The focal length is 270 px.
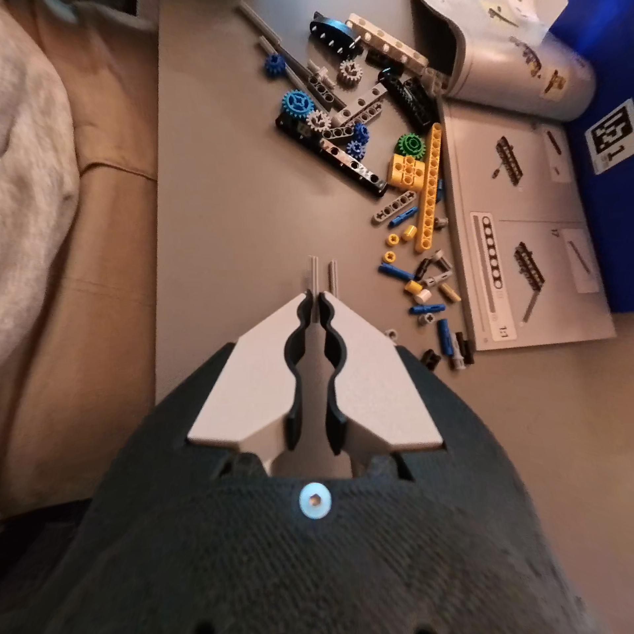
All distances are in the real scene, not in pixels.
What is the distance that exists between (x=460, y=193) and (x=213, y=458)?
223 millimetres

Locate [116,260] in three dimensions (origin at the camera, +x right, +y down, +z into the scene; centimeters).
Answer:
(-13.1, -3.7, 17.4)

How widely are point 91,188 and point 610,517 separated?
1.346 feet

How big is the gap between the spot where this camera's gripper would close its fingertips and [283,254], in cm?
3.6

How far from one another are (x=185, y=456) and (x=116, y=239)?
17.3 centimetres

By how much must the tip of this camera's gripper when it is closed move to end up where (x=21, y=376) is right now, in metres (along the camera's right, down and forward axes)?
(-0.176, 0.050, 0.006)

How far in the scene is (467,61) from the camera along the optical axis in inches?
7.06

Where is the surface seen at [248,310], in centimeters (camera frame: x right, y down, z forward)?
(-4.0, -0.4, 15.7)

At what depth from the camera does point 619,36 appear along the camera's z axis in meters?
0.195

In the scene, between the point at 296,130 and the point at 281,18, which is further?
the point at 281,18

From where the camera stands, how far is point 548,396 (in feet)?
0.620

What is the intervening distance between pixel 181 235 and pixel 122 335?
0.259 feet

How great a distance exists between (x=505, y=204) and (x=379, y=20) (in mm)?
181

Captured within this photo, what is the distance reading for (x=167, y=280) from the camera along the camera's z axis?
5.93 inches

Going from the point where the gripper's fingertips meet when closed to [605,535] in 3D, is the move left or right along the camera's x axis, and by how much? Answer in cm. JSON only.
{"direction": "right", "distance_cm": 19.5}

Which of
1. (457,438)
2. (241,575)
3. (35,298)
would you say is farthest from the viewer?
(35,298)

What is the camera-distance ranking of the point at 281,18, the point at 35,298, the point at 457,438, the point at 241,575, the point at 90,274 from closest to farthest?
1. the point at 241,575
2. the point at 457,438
3. the point at 35,298
4. the point at 90,274
5. the point at 281,18

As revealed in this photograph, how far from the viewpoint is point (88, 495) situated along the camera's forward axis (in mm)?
195

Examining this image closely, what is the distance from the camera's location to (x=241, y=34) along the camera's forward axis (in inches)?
7.41

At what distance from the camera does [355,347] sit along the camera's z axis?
93 millimetres

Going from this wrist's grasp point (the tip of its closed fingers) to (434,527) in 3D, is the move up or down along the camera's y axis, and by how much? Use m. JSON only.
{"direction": "down", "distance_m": 0.051}

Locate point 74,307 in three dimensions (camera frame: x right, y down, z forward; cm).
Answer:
(-15.0, -0.6, 16.5)

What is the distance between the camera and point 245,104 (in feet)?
0.590

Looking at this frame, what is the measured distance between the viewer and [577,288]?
0.675 feet

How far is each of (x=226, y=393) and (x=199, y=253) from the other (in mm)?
110

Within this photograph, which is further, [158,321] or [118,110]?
[118,110]

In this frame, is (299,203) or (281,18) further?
(281,18)
